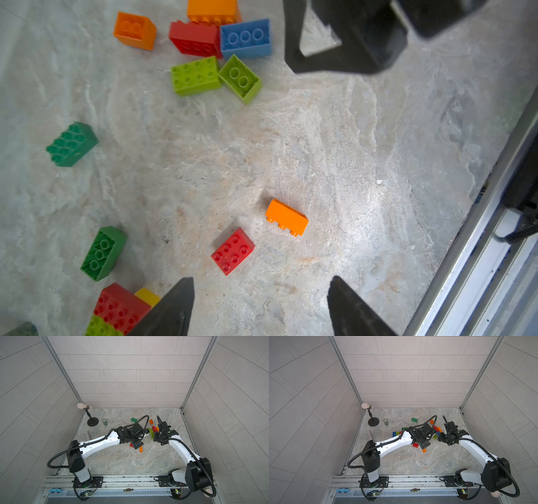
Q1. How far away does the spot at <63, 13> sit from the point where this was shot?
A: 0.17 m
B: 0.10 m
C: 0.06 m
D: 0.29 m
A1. D

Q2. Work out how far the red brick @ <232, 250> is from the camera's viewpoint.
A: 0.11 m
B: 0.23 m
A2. B

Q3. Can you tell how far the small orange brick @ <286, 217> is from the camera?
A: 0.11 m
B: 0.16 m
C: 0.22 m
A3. C

